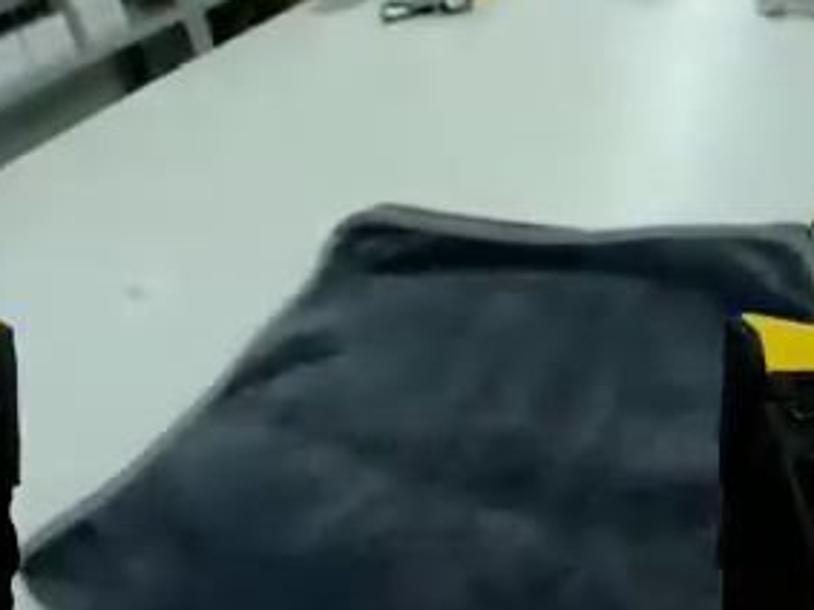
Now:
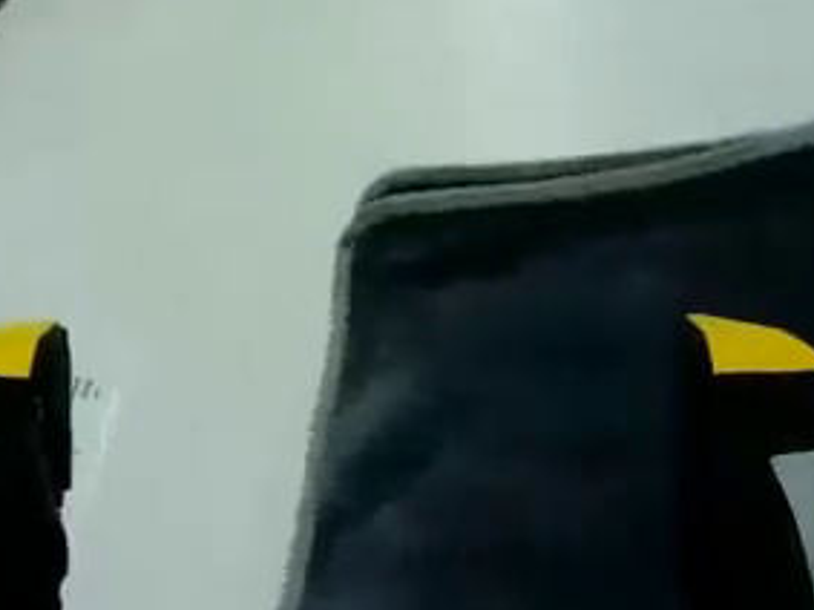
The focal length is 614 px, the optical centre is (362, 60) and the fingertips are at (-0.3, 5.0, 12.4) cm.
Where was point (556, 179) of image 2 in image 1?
[491, 227]
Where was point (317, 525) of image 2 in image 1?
[235, 376]
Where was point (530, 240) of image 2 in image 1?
[455, 260]
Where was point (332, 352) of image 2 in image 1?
[305, 284]
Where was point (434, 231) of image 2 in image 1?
[396, 238]
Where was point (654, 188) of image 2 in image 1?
[553, 245]
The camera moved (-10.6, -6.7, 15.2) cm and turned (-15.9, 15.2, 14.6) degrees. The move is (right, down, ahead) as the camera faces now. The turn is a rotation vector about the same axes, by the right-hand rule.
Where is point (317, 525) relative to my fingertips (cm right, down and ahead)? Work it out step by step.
Same point in image 1: (235, 376)
Lens distortion: too large to triangulate
Depth by eye: about 19.8 cm
Right of the camera: about -1.8 cm
Down from the camera: about 19.1 cm
From the fingertips = (right, down, depth) - fingertips = (-1.8, 19.1, 19.8) - (-0.3, 5.0, 12.4) = (-1.5, 14.1, 7.4) cm
Would the fingertips close on that exact spot? no
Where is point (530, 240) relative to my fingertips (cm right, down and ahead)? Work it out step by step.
Same point in image 1: (455, 260)
Lens distortion: small
Without the rotation = (455, 260) rotated by (15.9, -15.2, -14.6) degrees = (315, 75)
Parallax in x = 315 - 530 = -215 px
Pixels from centre = 315 - 362 = -47 px
Depth = (focal length * move right - pixels from centre * move ahead) / parallax = (614 * (-10.6) - (-47) * 15.2) / (-215) = (-6508.4 - (-714.4)) / (-215) = -5794 / (-215) = 26.9 cm
Right of the camera: about 7.8 cm
Down from the camera: about 8.4 cm
From the fingertips = (right, down, depth) - fingertips = (7.8, 8.4, 26.9) - (-0.3, 5.0, 12.4) = (8.1, 3.4, 14.5) cm
Would the fingertips close on that exact spot? no
